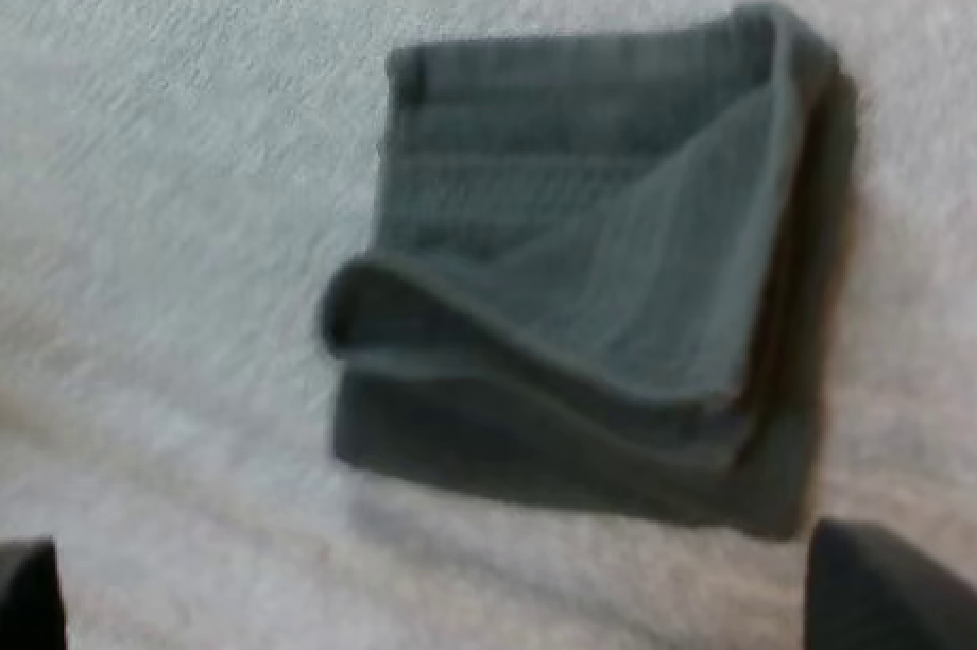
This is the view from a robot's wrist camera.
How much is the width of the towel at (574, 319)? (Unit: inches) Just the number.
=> 5.6
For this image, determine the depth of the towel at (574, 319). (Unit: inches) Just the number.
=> 15.6
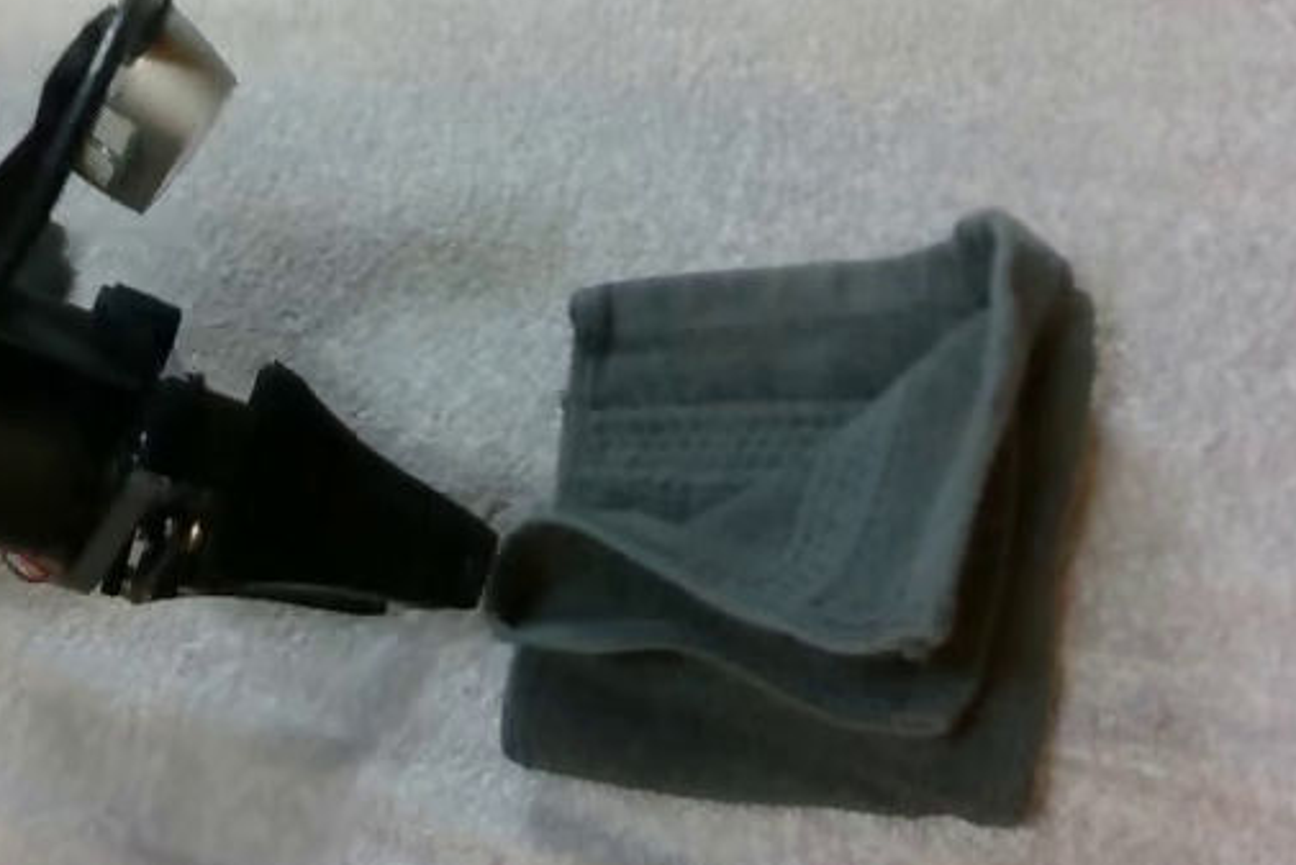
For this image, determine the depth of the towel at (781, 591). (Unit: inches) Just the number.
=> 16.0
